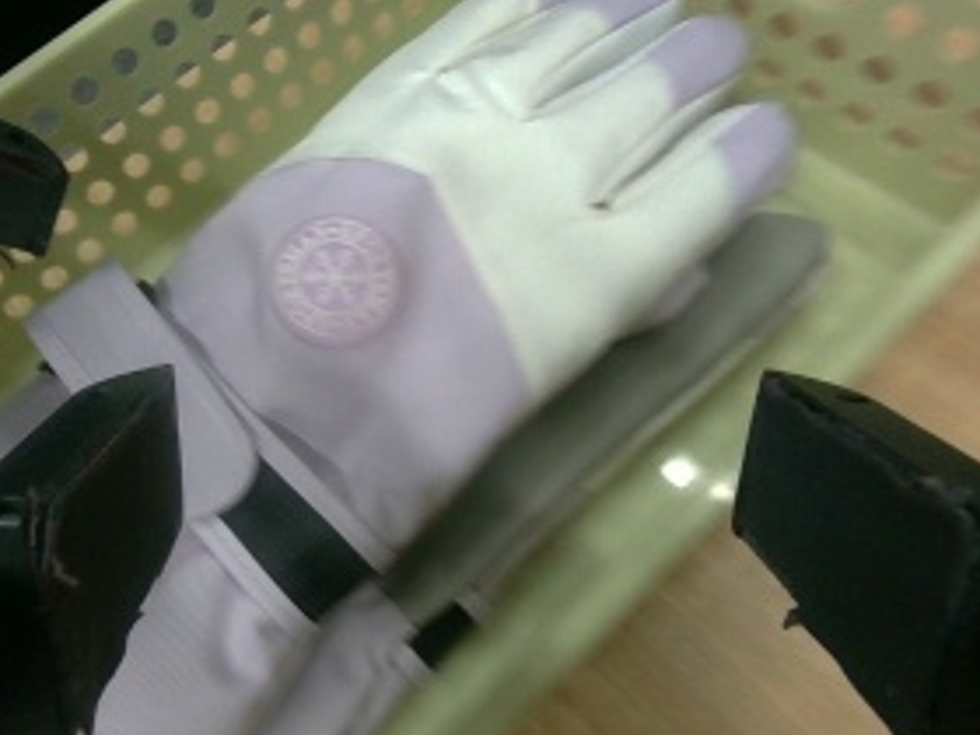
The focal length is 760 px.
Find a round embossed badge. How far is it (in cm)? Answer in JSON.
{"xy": [337, 271], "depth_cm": 17.1}
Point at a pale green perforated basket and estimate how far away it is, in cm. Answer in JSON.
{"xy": [950, 75], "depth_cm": 19.4}
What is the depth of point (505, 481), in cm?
18.2
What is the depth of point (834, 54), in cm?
21.5
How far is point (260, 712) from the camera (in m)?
0.15
